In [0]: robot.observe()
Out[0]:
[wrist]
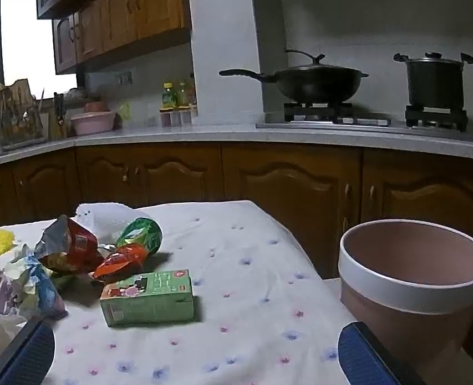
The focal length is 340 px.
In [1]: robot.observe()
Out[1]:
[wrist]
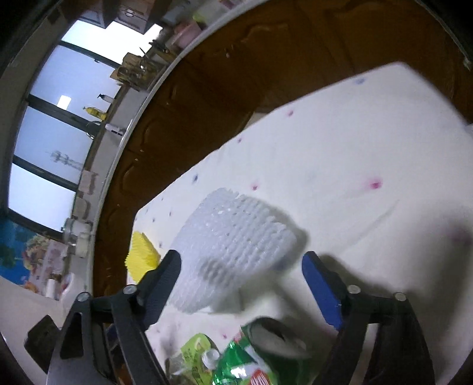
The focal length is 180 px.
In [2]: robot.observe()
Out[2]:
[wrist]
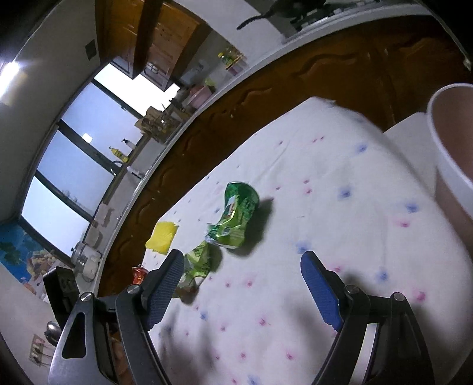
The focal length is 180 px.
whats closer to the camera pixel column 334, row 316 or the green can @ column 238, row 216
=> Pixel column 334, row 316, by the look of it.
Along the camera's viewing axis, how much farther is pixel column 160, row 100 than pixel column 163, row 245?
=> My estimate is 131.7 centimetres.
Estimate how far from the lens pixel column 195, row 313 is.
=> Around 22.3 centimetres.
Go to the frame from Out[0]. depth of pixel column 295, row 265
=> Maybe 39.8 centimetres.
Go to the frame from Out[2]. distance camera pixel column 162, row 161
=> Roughly 131.4 centimetres from the viewpoint.
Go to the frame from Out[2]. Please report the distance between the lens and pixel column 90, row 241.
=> Estimated at 143.2 centimetres.
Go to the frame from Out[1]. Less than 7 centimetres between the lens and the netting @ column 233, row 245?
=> no
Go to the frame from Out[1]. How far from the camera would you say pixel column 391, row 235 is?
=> About 8.6 centimetres from the camera.
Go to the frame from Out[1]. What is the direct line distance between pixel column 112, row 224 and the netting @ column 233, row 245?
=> Close to 133.9 centimetres.
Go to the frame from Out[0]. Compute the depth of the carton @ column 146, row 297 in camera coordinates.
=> Estimated at 28.8 centimetres.
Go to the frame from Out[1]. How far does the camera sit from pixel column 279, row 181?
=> About 16.5 centimetres from the camera.
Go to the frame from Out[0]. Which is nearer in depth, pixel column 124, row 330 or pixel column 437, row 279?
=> Pixel column 124, row 330, I think.
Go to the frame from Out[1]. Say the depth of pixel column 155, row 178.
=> Estimated at 114.2 centimetres.
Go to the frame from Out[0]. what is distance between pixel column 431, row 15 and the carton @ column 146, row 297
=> Approximately 143.0 centimetres.
